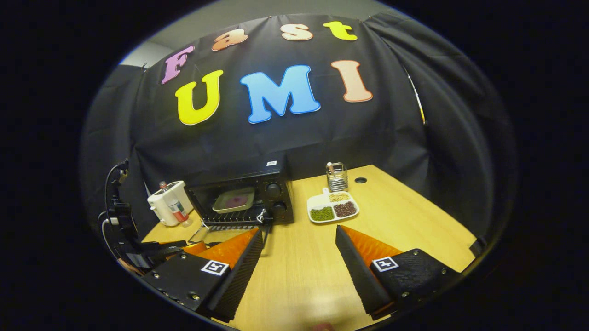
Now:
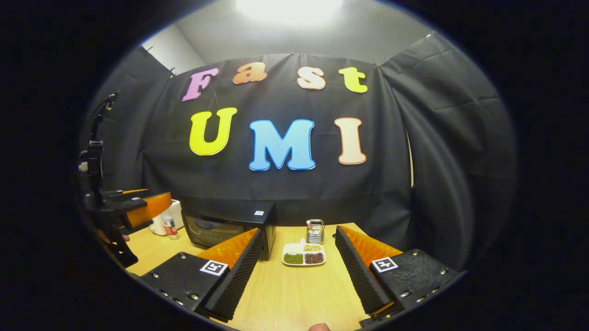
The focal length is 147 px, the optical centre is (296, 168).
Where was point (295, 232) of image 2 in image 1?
[315, 183]
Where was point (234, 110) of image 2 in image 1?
[220, 72]
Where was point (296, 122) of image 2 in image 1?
[290, 69]
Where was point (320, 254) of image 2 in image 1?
[350, 203]
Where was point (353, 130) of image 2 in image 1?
[352, 71]
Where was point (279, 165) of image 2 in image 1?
[281, 112]
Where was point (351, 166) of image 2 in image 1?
[358, 104]
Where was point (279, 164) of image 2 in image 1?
[281, 111]
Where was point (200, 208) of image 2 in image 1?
[205, 177]
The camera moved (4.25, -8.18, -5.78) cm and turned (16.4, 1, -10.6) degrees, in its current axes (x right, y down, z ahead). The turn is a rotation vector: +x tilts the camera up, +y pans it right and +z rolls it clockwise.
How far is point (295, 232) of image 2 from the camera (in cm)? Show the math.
In image 1: (315, 183)
Lens distortion: too large to triangulate
Depth ~ 64.6 cm
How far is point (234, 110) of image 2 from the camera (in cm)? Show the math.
In image 1: (220, 72)
Lens distortion: too large to triangulate
Depth ~ 71.5 cm
